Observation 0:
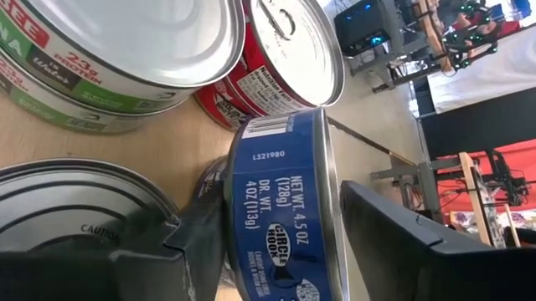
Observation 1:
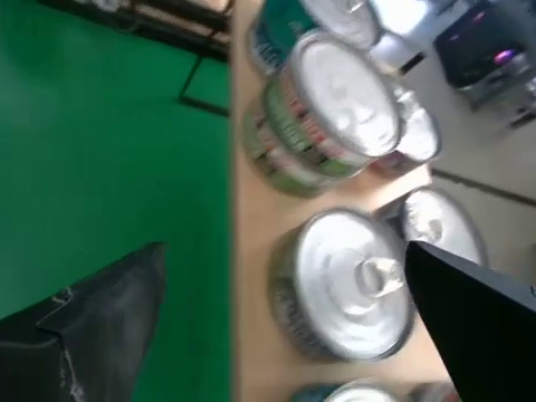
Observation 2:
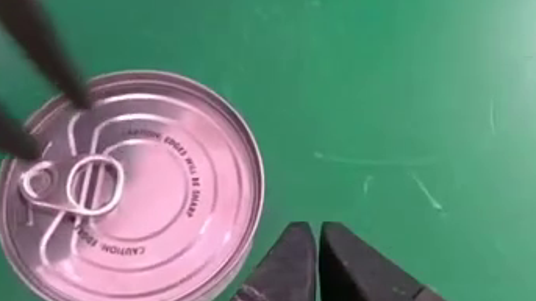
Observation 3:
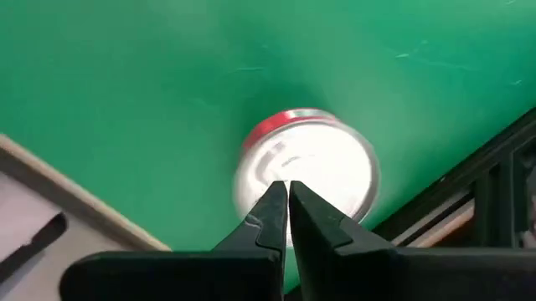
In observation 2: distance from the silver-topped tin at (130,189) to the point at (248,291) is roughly 3.9 inches
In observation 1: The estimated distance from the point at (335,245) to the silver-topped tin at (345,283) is 0.9 inches.
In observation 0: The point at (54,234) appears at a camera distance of 3.3 inches.
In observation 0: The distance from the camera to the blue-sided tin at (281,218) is 3.3 inches.
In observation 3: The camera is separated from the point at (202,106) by 6.9 inches.
